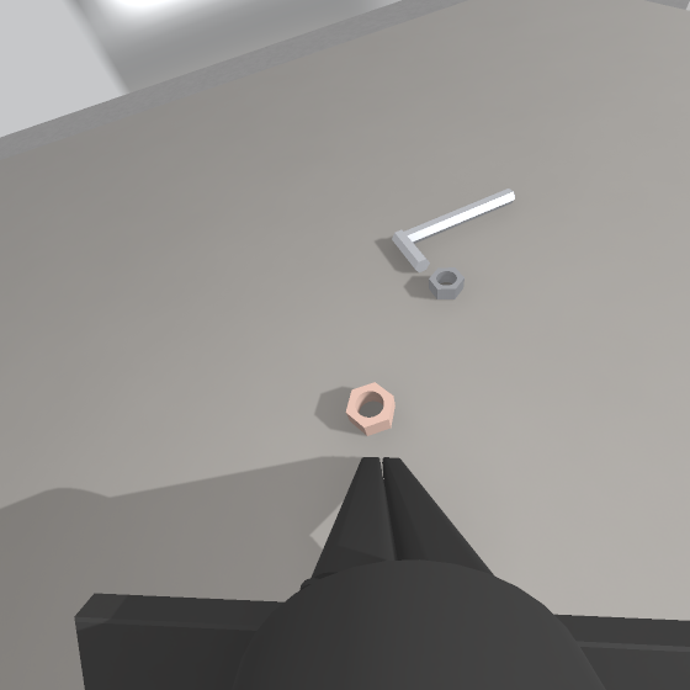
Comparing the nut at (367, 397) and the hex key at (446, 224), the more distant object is the hex key.
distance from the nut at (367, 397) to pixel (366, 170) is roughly 203 mm
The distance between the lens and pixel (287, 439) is 167 mm.
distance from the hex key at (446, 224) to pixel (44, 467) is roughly 259 mm
